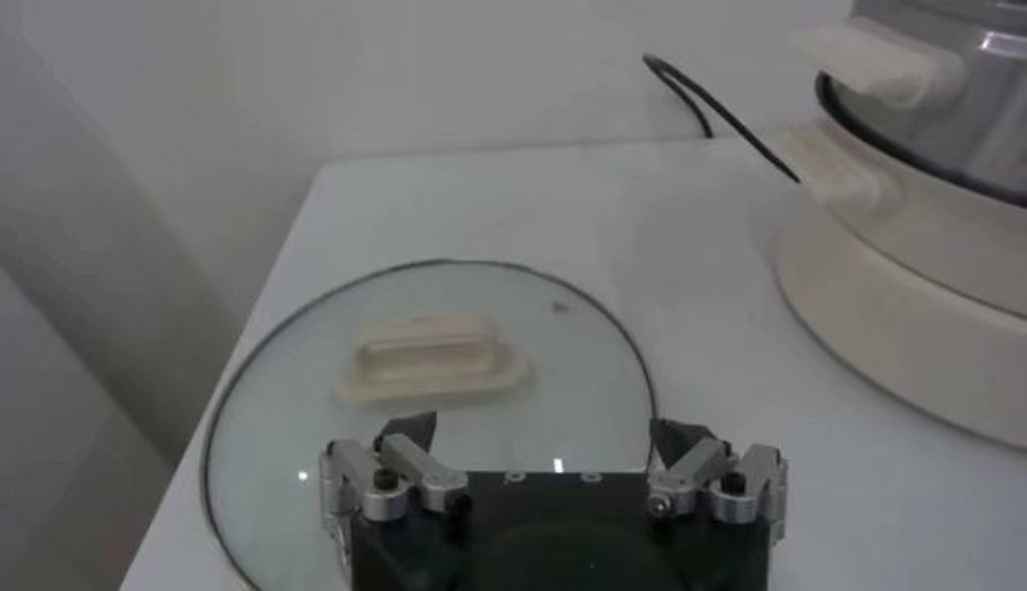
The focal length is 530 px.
the white handle located at (430,357) width (real) (centimeters): 5
the white handle located at (430,357) measured length (centimeters): 10
distance between the steamer located at (931,146) and the white handle located at (430,357) (centimeters): 29
